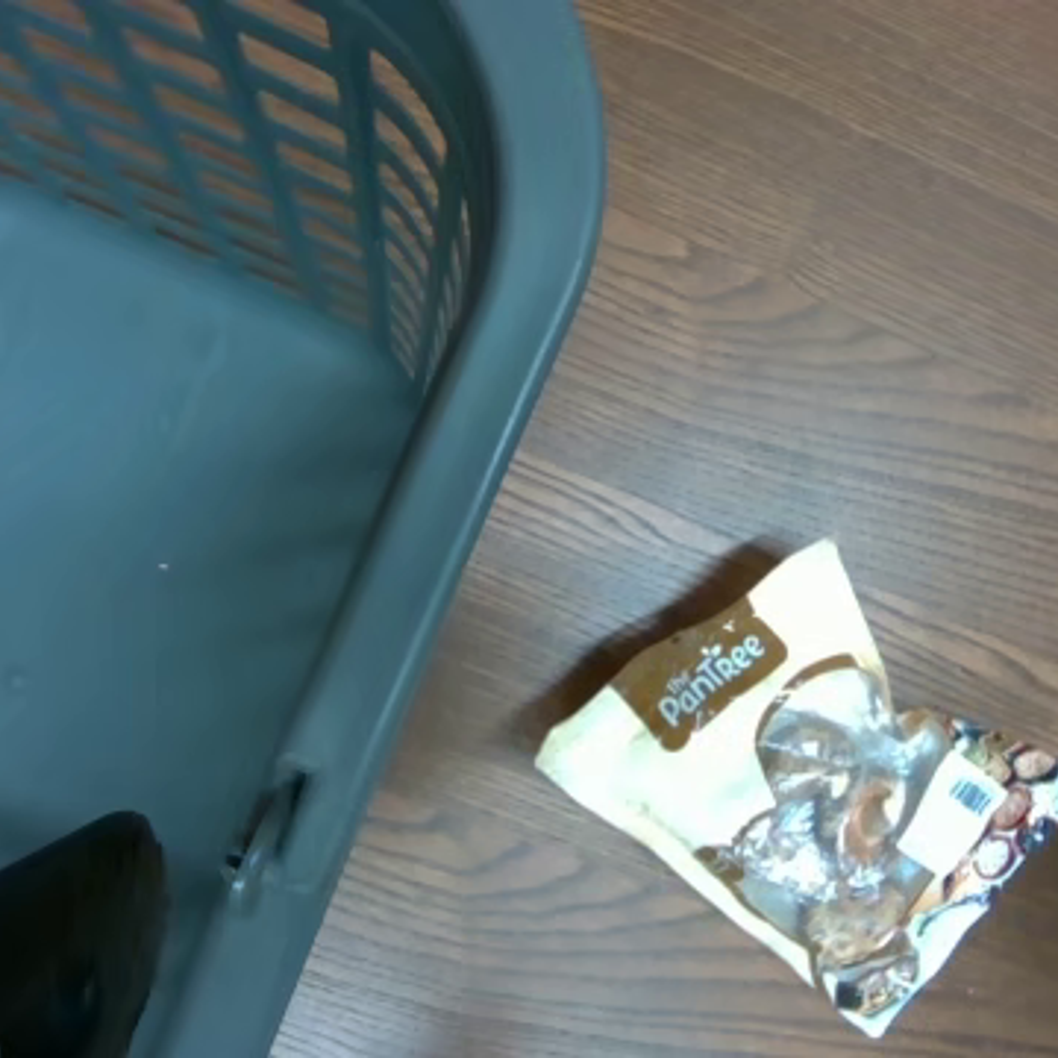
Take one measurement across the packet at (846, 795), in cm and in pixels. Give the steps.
Physical size ≈ 19.5 cm
Edge pixels: (669, 641), (979, 912)
Size in the image = √((979 − 669)² + (912 − 641)²) = 412 px
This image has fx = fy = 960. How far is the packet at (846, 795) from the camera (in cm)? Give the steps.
Depth = focal length × physical size / size in the image = 960 × 19.5 / 412 = 45.4 cm
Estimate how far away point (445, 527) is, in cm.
15.4
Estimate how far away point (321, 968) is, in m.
0.41
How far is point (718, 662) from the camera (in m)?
0.41
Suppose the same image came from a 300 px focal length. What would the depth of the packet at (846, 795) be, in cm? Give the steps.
Depth = focal length × physical size / size in the image = 300 × 19.5 / 412 = 14.2 cm
